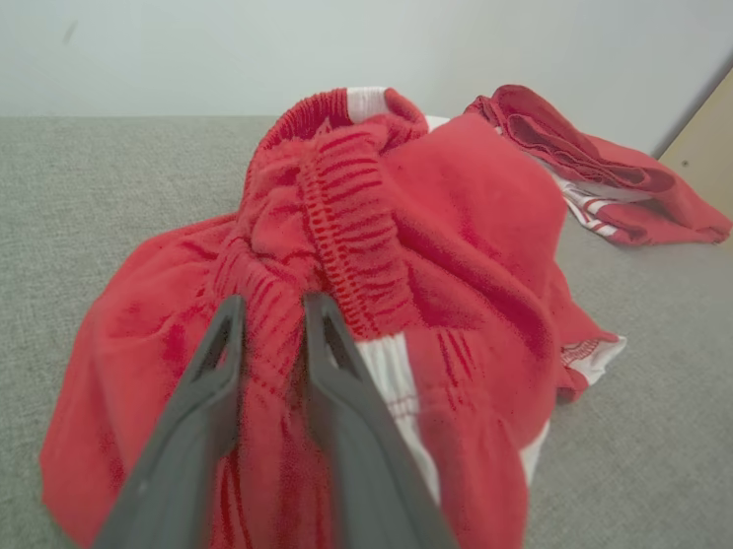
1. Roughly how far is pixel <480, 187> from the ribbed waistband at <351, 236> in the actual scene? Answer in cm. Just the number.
4.3
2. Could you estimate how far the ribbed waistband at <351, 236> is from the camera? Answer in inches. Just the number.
4.5
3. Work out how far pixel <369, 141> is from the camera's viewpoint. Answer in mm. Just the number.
128
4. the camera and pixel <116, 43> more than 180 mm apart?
yes
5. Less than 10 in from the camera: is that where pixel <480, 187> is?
yes
